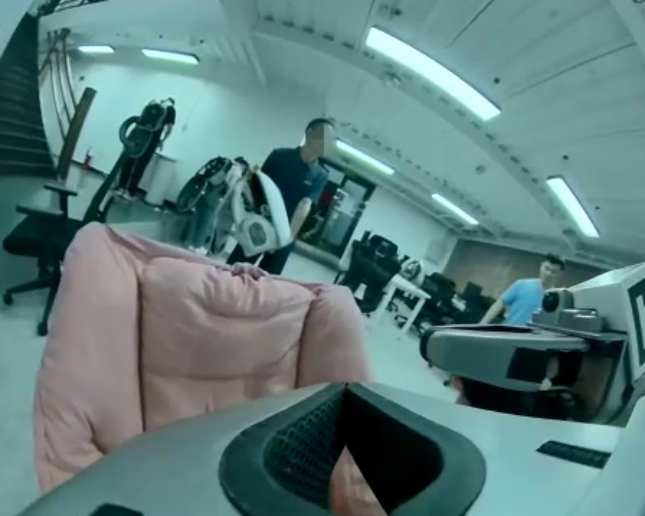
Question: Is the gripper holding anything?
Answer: No object can be seen held in a gripper.

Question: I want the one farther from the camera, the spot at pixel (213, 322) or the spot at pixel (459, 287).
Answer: the spot at pixel (459, 287)

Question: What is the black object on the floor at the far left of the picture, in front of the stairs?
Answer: It is a black office chair with armrests.

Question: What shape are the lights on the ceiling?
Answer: Long, thin rectangles

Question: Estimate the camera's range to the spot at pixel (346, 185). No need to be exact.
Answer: about 4.5 m

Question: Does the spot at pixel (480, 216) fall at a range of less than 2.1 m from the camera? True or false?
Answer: false

